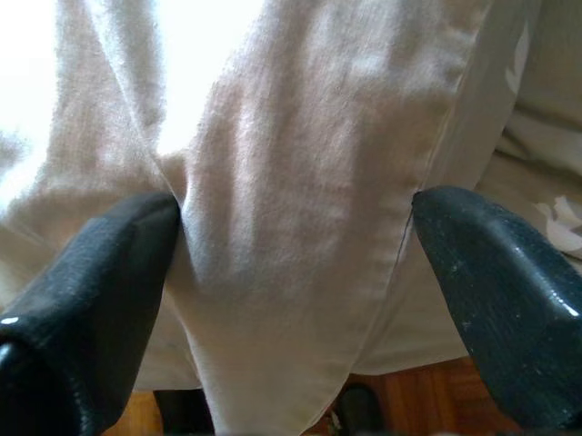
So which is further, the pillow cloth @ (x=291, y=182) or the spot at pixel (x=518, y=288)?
the pillow cloth @ (x=291, y=182)

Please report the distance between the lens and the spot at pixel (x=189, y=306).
3.9 inches

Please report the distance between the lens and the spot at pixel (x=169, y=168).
3.6 inches

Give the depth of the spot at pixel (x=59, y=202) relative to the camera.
3.9 inches

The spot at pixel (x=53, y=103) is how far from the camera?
3.8 inches

